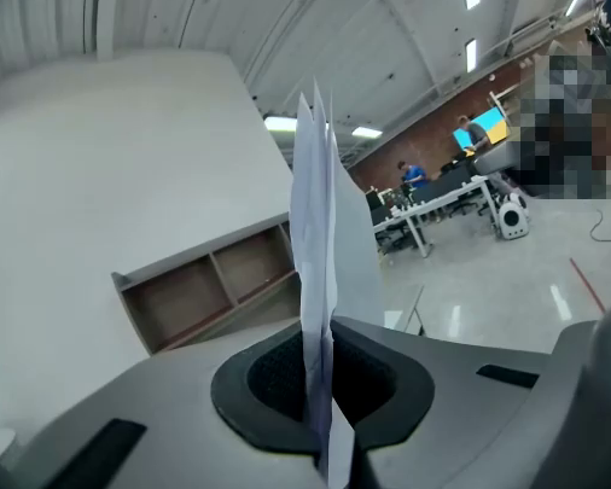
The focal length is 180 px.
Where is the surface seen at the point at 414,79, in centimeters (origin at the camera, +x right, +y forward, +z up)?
(216.0, 239.8, 322.4)

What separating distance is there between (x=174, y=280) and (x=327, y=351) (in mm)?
721

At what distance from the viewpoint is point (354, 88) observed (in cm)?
229.5

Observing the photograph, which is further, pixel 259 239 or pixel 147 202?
pixel 259 239

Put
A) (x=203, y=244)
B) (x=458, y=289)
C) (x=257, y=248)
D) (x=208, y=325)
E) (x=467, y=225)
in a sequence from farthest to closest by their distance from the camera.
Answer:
(x=467, y=225)
(x=458, y=289)
(x=257, y=248)
(x=203, y=244)
(x=208, y=325)

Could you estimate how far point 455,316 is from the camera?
1298 millimetres

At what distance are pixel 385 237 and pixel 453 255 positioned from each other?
5.998ft

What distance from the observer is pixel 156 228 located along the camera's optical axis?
23.42 inches

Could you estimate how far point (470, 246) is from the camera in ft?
6.754

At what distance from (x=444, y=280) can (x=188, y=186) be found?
252.8cm

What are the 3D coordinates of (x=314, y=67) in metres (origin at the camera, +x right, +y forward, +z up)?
(0.096, 1.615, 2.137)

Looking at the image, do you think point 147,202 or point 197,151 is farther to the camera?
point 197,151

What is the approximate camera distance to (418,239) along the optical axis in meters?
2.550

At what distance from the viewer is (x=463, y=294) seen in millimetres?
1470

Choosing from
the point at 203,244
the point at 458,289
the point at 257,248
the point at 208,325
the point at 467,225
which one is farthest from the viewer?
the point at 467,225

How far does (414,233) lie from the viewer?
2.557 m

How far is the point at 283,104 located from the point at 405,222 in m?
3.126

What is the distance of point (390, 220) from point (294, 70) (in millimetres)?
2499

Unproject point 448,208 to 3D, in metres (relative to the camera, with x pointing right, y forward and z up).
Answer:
(3.474, 3.666, 0.820)

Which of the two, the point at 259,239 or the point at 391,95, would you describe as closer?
the point at 259,239

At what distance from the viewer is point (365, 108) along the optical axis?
301.2 centimetres

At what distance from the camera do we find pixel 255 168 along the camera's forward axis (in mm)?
937

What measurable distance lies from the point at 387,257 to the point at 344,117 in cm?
297.7
